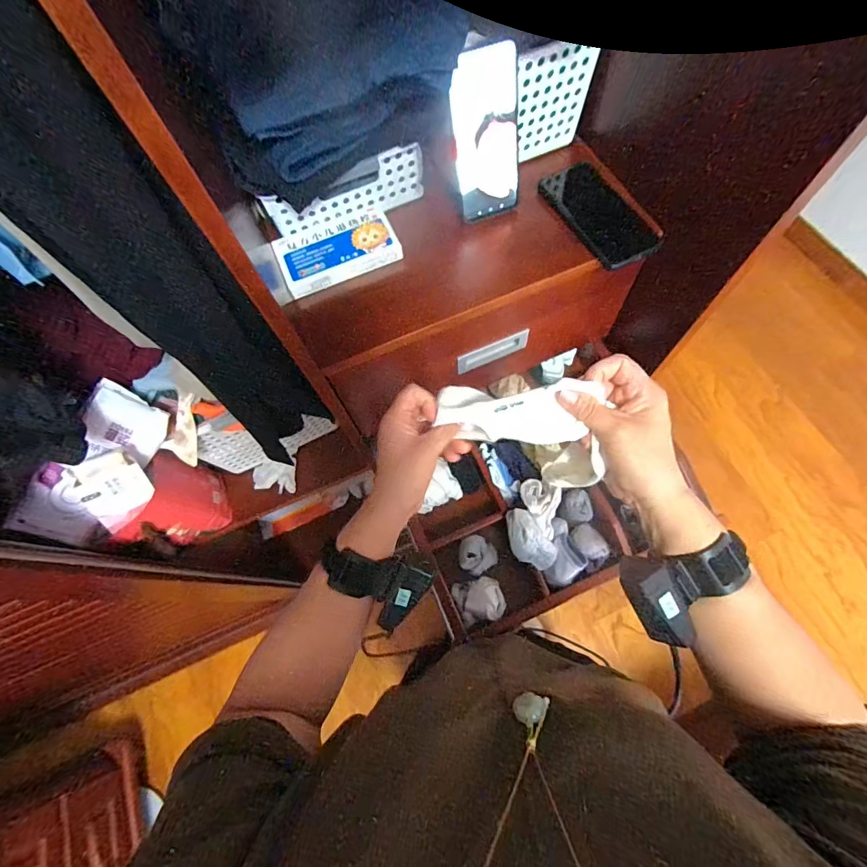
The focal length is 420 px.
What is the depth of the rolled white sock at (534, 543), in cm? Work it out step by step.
Edges: (506, 513), (549, 568)
Real span across the line of sight ≈ 9.8 cm
Span in the image = √((549 - 506)² + (568 - 513)²) = 70 px
Depth = focal length · real span / span in the image = 420 · 9.8 / 70 = 58.8 cm
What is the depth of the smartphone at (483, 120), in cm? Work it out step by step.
Edges: (481, 45), (483, 219)
Real span across the line of sight ≈ 20.2 cm
Span in the image = √((483 - 481)² + (219 - 45)²) = 174 px
Depth = focal length · real span / span in the image = 420 · 20.2 / 174 = 48.8 cm
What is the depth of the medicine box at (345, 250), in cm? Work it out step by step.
Edges: (281, 272), (393, 230)
Real span across the line of sight ≈ 15.1 cm
Span in the image = √((393 - 281)² + (272 - 230)²) = 120 px
Depth = focal length · real span / span in the image = 420 · 15.1 / 120 = 52.9 cm
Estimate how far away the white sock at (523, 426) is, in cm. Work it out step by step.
Edges: (434, 425), (598, 441)
Real span across the line of sight ≈ 15.1 cm
Span in the image = √((598 - 434)² + (441 - 425)²) = 165 px
Depth = focal length · real span / span in the image = 420 · 15.1 / 165 = 38.4 cm
